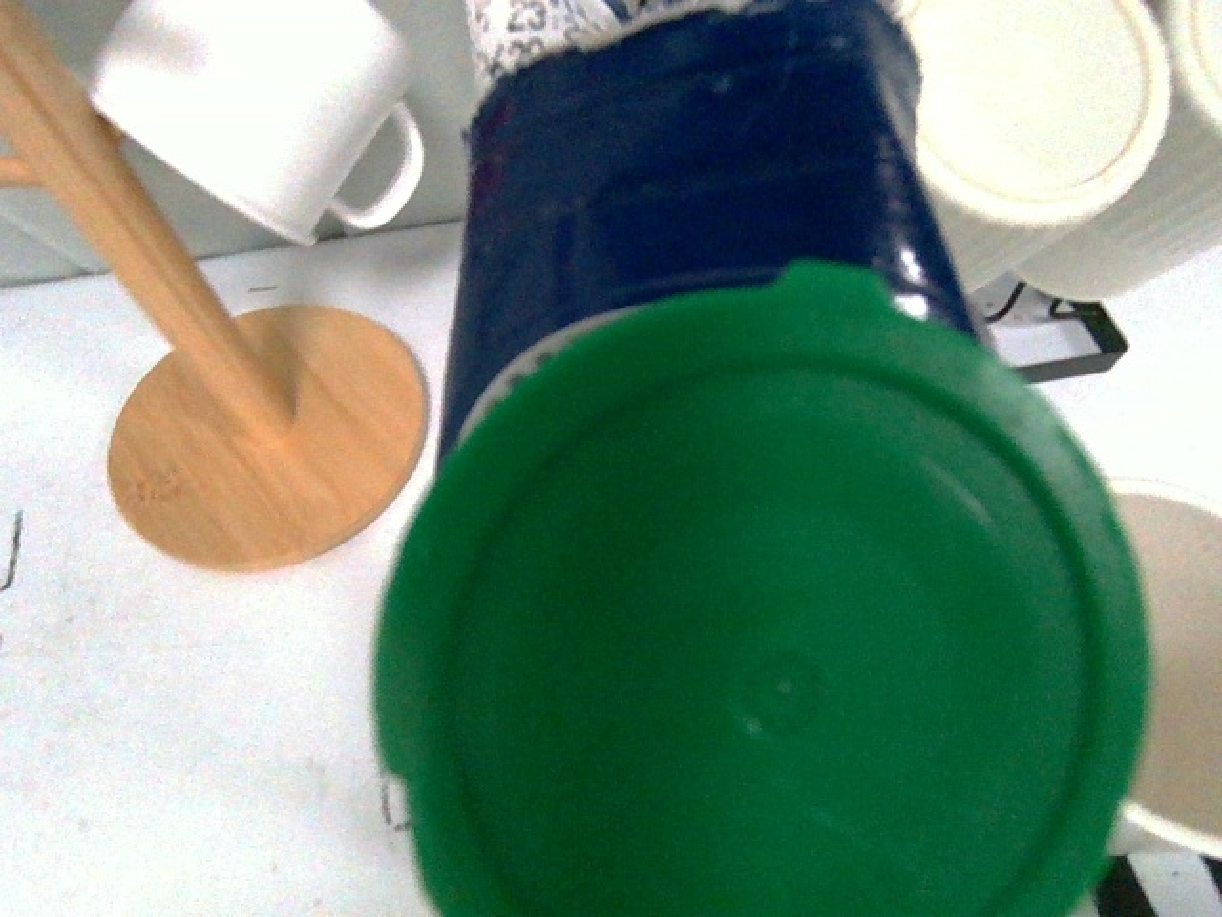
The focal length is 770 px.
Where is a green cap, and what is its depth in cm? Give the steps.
Position in the image: (760, 625)
Edge pixels: (390, 590), (1137, 590)
Size in the image = 1137 − 390 = 747 px
Actual size ≈ 6.0 cm
Distance from the camera = focal length × actual size ÷ size in the image = 770 × 6.0 ÷ 747 = 6.2 cm
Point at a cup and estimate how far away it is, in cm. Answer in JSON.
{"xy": [256, 96], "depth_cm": 19.8}
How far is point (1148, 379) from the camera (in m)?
0.335
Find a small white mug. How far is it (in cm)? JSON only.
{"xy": [1159, 514], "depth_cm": 21.1}
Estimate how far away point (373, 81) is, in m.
0.218
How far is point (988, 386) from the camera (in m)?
0.061
